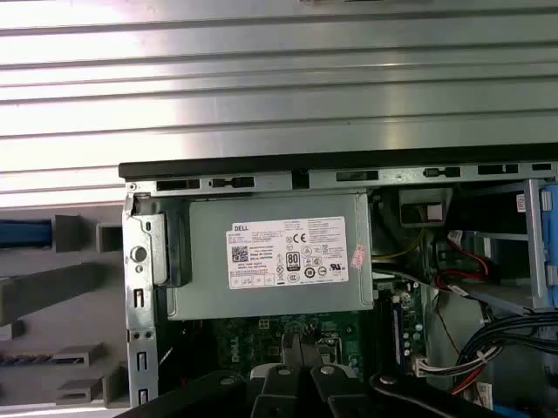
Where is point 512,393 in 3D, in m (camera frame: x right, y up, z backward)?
(0.243, -0.186, -0.355)

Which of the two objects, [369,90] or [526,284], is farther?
[369,90]

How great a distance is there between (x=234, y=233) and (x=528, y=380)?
14.05 inches

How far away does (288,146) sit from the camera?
38.3 cm

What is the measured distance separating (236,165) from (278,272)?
73mm

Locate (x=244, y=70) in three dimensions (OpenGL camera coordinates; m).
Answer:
(-0.037, 0.159, -0.384)

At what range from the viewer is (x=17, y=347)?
1.187ft

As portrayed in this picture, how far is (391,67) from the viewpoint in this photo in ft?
1.271

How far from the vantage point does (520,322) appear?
0.294 m

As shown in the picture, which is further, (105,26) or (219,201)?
(105,26)

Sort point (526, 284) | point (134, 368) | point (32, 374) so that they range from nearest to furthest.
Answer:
point (134, 368) < point (526, 284) < point (32, 374)

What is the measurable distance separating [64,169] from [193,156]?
0.144 m

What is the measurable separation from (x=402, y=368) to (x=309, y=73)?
0.325 meters

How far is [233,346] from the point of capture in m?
0.359

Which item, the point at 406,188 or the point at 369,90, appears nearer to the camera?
the point at 406,188

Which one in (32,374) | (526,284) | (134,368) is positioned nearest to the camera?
(134,368)

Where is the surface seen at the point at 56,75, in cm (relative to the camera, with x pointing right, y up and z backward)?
(-24.7, 15.4, -38.0)

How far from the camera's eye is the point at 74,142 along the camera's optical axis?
0.379 metres

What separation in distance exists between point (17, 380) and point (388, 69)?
52.4 cm

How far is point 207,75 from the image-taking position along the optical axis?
1.257 ft

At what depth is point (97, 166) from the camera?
379 mm

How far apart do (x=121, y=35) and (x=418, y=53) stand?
1.095 feet

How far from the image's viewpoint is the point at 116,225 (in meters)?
0.335
